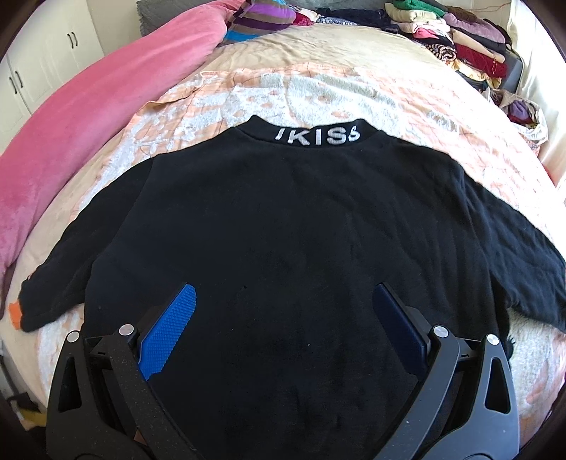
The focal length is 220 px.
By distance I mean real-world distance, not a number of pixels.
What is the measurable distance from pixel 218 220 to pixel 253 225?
3.2 cm

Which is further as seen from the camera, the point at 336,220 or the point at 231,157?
the point at 231,157

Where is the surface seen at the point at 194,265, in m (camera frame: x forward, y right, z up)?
(0.154, -0.067, -0.030)

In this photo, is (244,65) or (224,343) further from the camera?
(244,65)

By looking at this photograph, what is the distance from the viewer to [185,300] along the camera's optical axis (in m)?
0.10

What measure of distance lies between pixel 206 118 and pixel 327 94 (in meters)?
0.20

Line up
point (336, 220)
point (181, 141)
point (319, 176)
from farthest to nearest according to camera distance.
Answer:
point (181, 141)
point (319, 176)
point (336, 220)

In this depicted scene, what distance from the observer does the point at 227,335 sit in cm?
13.1

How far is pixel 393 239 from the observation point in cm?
15.9

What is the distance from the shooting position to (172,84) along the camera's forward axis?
434 mm

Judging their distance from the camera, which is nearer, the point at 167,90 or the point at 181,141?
the point at 181,141

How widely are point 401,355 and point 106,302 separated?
8.52 inches

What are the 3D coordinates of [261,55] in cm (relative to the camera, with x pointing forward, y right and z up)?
(49.5, -6.1, 50.1)

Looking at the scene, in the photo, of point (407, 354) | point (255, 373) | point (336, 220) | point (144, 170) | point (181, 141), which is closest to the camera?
point (407, 354)

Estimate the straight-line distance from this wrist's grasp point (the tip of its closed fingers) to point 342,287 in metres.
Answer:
0.04

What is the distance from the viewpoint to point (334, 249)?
0.518ft

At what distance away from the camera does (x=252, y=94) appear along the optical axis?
32.4 cm

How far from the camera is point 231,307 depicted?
140 mm

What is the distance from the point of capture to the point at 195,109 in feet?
1.04

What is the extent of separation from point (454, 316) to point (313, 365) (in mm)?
117

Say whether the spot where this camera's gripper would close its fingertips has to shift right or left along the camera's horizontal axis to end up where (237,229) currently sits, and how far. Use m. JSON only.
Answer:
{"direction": "left", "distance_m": 0.035}

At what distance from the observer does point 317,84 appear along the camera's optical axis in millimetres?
310

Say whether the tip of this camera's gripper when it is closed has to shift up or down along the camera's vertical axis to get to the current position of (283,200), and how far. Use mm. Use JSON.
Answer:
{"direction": "up", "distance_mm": 56}

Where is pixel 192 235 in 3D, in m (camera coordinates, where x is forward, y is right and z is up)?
(0.168, -0.074, -0.008)

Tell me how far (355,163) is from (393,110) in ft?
0.59

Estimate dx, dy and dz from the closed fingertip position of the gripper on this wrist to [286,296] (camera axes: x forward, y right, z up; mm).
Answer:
(12, 3, -13)

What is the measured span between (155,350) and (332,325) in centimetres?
10.8
